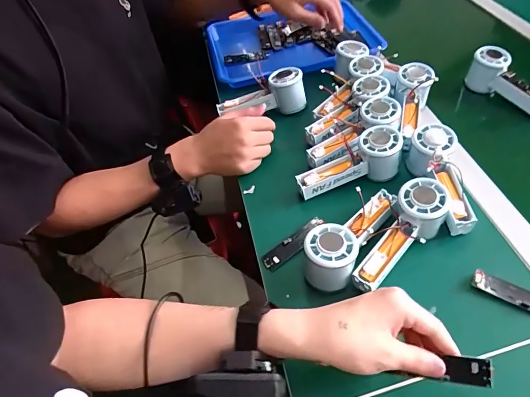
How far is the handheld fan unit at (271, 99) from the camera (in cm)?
61.8
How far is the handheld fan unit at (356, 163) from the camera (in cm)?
51.3
